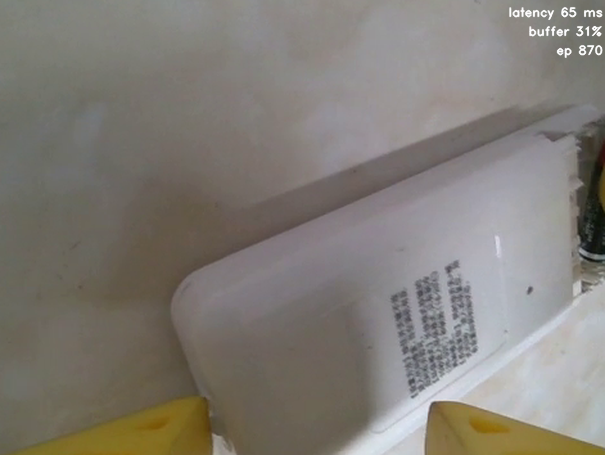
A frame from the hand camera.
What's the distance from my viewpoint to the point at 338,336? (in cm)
About 9.4 cm
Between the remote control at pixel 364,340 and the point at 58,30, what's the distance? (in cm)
About 7.4 cm
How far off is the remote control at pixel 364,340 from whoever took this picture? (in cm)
About 9.6 cm
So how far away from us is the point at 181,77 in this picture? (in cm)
About 8.9 cm
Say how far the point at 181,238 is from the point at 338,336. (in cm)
About 3.4 cm
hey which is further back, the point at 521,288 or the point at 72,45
The point at 521,288
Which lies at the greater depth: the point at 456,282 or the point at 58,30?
The point at 456,282
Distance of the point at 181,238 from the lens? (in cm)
About 9.5 cm
